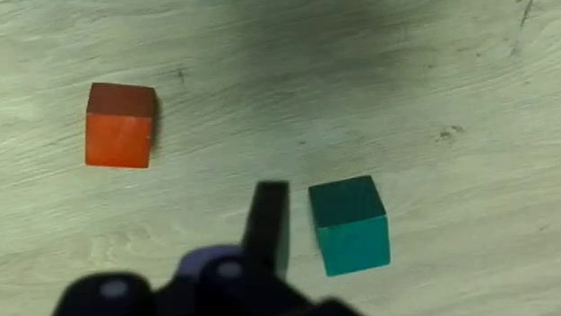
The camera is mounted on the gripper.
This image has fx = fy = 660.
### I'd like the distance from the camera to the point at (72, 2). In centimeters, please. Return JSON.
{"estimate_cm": 39.5}

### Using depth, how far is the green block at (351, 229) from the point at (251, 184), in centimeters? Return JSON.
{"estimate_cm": 8.1}

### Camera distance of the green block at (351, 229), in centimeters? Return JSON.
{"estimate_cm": 46.3}

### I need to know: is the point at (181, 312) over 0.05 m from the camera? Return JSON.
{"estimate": true}

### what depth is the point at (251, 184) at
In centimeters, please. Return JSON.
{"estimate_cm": 48.6}

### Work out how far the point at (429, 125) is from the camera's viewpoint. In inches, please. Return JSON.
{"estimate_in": 18.9}

